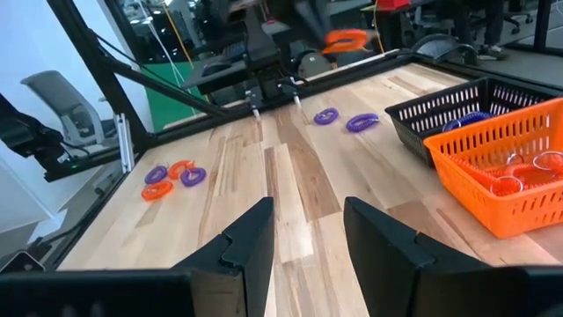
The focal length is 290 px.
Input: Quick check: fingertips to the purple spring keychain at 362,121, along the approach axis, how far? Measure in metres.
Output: 0.399 metres ahead.
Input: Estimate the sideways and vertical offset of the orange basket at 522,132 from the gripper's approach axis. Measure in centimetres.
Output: To line the gripper up with the orange basket at 522,132 in its own frame, it should move 24.3 centimetres to the right and 2.4 centimetres down.
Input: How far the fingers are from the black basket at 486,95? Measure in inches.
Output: It measures 16.1 inches.
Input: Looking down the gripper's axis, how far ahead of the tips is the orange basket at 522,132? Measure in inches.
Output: 7.9 inches in the pointing direction.
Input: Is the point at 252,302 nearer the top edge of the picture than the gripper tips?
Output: No.
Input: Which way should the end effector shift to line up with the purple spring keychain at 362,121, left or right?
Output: My answer: right.
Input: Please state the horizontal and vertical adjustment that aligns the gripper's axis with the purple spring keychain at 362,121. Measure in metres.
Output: You'd move 0.123 metres to the right and 0.058 metres down.
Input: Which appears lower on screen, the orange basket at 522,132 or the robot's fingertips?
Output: In the picture, the robot's fingertips appear lower than the orange basket at 522,132.
